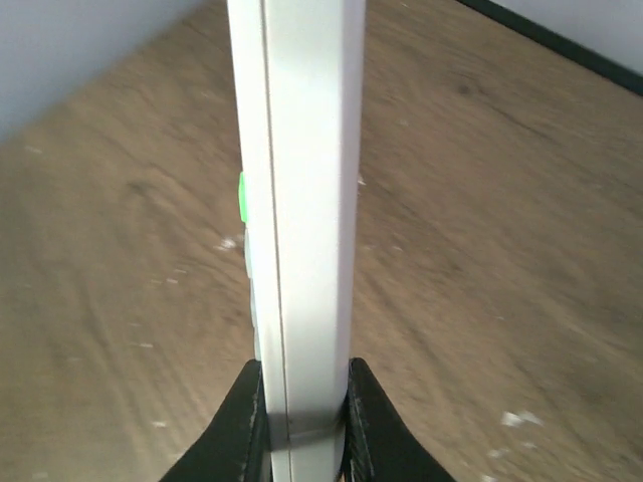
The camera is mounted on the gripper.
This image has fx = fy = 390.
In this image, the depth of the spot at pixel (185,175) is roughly 43 cm.
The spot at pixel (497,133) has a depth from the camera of 37 cm.
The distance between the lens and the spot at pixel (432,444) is 28 cm.
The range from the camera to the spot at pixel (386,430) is 6 cm.
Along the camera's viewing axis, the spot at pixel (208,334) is 34 cm out.
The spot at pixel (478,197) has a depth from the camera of 34 cm.
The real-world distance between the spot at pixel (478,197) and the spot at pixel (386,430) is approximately 32 cm.
